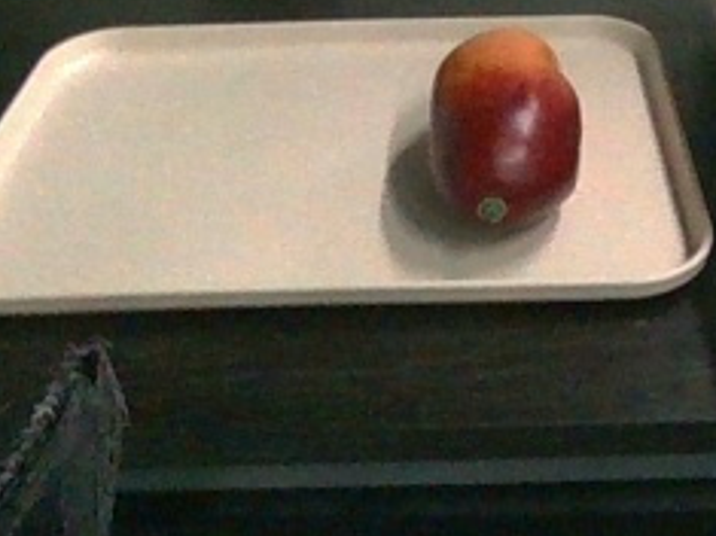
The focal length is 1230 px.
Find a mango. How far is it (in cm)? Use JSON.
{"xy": [510, 129], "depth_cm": 45.5}
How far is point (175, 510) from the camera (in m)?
0.404
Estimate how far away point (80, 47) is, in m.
0.611
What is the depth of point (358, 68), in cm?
60.0
